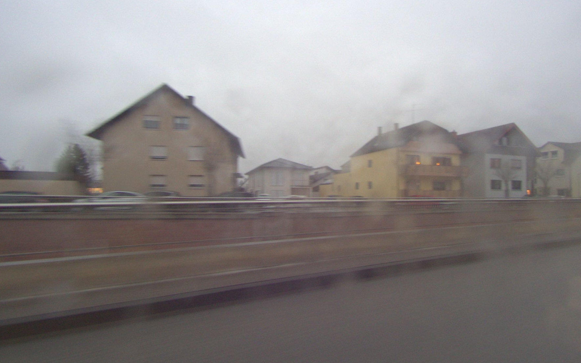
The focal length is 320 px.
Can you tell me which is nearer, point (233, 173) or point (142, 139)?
point (142, 139)

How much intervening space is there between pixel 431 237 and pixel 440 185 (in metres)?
36.1

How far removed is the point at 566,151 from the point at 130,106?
195 feet

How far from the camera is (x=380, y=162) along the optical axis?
40.5m

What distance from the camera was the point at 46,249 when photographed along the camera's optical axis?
1341 cm

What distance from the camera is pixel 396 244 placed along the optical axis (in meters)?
6.59

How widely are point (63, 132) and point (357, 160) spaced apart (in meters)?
37.2

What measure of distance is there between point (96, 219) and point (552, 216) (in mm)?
12487

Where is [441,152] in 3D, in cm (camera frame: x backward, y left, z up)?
(-3918, -1853, 338)

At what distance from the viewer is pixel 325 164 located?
70.6m

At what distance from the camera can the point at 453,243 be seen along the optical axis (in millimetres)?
7305

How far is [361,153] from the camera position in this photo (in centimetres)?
4513

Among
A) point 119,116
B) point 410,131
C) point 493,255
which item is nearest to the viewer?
point 493,255

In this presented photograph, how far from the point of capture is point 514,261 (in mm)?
6333

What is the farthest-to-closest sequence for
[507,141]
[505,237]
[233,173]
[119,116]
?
[507,141]
[233,173]
[119,116]
[505,237]

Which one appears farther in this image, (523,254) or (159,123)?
(159,123)

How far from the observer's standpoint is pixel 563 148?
4789 centimetres

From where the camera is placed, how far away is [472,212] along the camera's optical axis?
27.4 ft

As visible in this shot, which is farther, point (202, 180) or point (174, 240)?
point (202, 180)

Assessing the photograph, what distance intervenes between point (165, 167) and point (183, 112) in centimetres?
543

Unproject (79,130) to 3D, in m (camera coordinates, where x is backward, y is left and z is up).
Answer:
(-15.88, 10.25, 2.35)

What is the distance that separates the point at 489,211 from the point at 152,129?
96.7 feet

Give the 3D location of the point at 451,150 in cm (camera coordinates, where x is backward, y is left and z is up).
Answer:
(-3966, -2002, 371)
